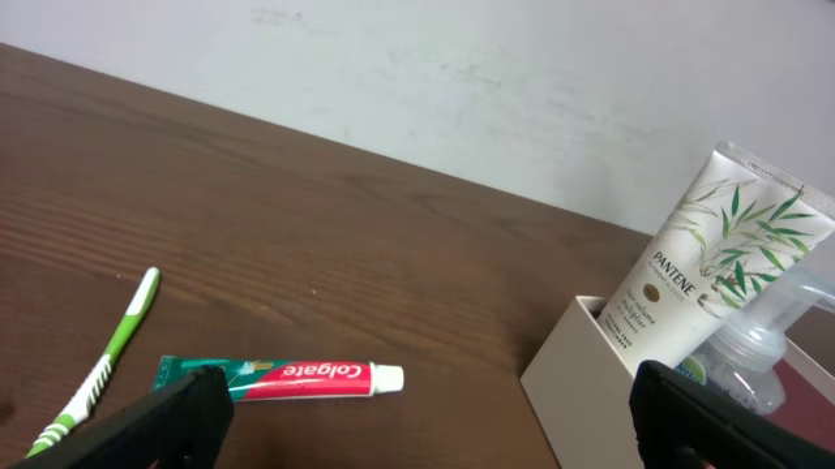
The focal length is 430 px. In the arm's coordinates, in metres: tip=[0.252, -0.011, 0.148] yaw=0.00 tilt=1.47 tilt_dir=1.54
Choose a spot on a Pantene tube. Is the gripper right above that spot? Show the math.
Pantene tube: at (749, 220)
Spot straight below the gripper: below the picture
Gap right in the picture: about 0.163 m
Gap up in the picture: about 0.119 m
Picture right, in the arm's axes = (cos(yaw), sin(yaw)) = (cos(0.00), sin(0.00)) = (1.000, 0.000)
Picture up, in the arm's axes = (-sin(yaw), cos(yaw)) = (0.000, 1.000)
Move = gap right * picture right + gap up * picture up = 0.163 * (1.000, 0.000) + 0.119 * (0.000, 1.000) = (0.163, 0.119) m
Goal = tip + move = (0.252, -0.011) + (0.163, 0.119) = (0.415, 0.108) m
Distance to move = sqrt(0.163^2 + 0.119^2) = 0.202 m
Lined up (within 0.02 m)? 0.202 >= 0.02, so no
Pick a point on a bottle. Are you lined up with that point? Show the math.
Bottle: at (728, 365)
Spot straight below the gripper: below the picture
Gap right in the picture: about 0.203 m
Gap up in the picture: about 0.102 m
Picture right, in the arm's axes = (cos(yaw), sin(yaw)) = (cos(0.00), sin(0.00)) = (1.000, 0.000)
Picture up, in the arm's axes = (-sin(yaw), cos(yaw)) = (0.000, 1.000)
Move = gap right * picture right + gap up * picture up = 0.203 * (1.000, 0.000) + 0.102 * (0.000, 1.000) = (0.203, 0.102) m
Goal = tip + move = (0.252, -0.011) + (0.203, 0.102) = (0.455, 0.091) m
Distance to move = sqrt(0.203^2 + 0.102^2) = 0.227 m
Lined up (within 0.02 m)? 0.227 >= 0.02, so no
